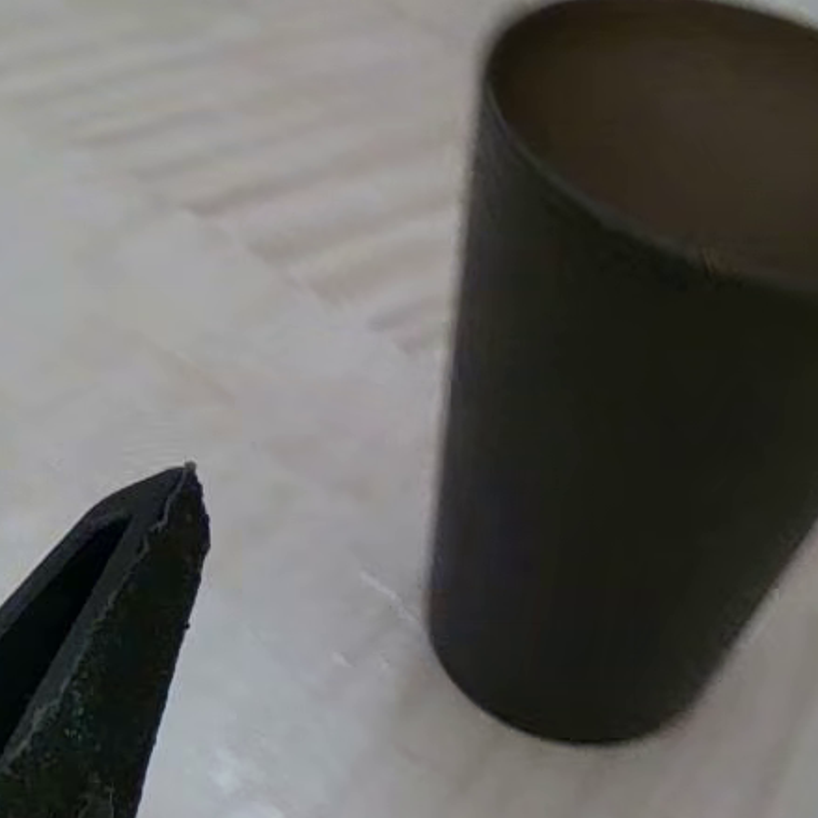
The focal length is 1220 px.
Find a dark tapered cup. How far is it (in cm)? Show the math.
Position in the image: (735, 202)
Edges: (688, 704), (761, 11)
Span in pixels = sqrt((761 - 688)**2 + (704 - 11)**2) = 697 px
Real span ~ 12.7 cm
Depth = focal length * real span / span in pixels = 1220 * 12.7 / 697 = 22.2 cm
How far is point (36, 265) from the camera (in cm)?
31.0
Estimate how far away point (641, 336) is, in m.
0.17
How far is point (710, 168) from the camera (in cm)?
21.0
